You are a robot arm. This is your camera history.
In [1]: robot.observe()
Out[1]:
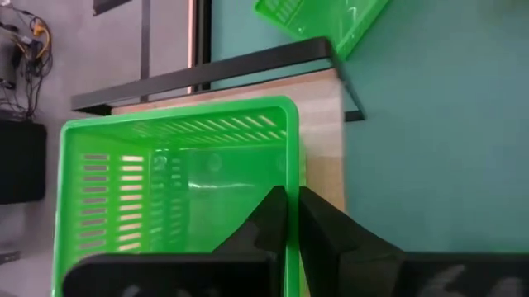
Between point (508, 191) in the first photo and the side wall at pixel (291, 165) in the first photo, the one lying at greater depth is point (508, 191) in the first photo.
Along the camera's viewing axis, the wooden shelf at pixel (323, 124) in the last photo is 5.8 inches out.
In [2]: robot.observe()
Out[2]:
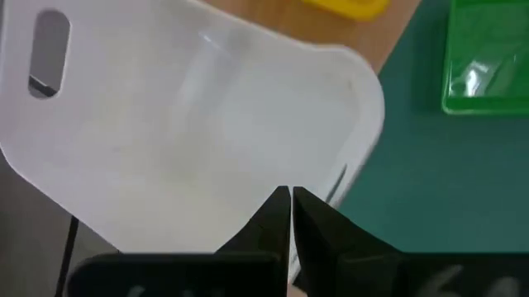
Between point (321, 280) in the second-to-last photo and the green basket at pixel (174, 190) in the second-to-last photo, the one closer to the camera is point (321, 280) in the second-to-last photo.
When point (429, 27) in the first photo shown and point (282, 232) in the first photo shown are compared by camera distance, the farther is point (429, 27) in the first photo shown.
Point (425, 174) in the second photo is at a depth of 11.9 inches.
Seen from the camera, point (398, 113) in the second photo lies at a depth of 11.9 inches.
